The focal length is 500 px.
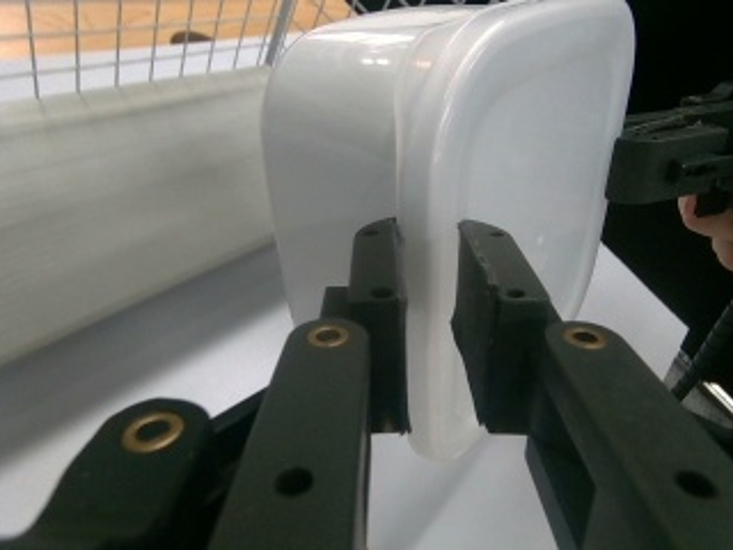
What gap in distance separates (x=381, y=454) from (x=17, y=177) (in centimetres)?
26.7

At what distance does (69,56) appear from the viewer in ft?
1.217

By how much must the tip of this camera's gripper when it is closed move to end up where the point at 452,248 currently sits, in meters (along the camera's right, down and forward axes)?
(0.009, -0.002, 0.011)

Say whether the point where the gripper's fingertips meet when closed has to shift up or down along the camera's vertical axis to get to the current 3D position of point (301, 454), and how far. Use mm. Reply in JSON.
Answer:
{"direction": "down", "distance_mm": 24}

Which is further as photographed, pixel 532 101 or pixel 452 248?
pixel 532 101

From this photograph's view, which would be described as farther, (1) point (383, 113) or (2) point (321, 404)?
(1) point (383, 113)

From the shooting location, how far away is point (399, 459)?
1.018 feet

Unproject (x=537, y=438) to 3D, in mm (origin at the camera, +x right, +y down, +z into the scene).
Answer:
(28, 26, 78)

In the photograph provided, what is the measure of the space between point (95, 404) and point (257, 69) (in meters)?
0.306

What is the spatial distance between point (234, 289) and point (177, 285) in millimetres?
37

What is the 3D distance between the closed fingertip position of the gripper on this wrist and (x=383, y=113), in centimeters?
3.9

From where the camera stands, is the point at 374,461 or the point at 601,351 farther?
the point at 374,461

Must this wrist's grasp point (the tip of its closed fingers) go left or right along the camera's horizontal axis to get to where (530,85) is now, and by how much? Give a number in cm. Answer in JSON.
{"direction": "right", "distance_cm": 3.5}

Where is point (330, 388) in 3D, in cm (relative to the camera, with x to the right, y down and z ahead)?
(-0.4, 1.4, 6.4)

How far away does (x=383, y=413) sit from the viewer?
8.2 cm

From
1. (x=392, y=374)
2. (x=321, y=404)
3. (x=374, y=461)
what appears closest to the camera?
(x=321, y=404)

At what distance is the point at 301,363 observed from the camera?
2.70 inches

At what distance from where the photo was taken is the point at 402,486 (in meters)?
0.301

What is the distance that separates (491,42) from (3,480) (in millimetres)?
263

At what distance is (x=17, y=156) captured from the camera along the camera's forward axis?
0.301 metres

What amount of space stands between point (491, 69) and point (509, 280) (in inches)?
2.21

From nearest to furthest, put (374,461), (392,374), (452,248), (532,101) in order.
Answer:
(392,374), (452,248), (532,101), (374,461)

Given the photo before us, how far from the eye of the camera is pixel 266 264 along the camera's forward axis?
34.9 cm

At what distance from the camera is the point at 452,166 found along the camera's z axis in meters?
0.108

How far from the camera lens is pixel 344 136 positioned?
13.4 cm

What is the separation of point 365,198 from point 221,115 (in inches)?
11.52

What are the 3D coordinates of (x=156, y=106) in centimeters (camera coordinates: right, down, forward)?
(-15.0, -12.1, 36.7)
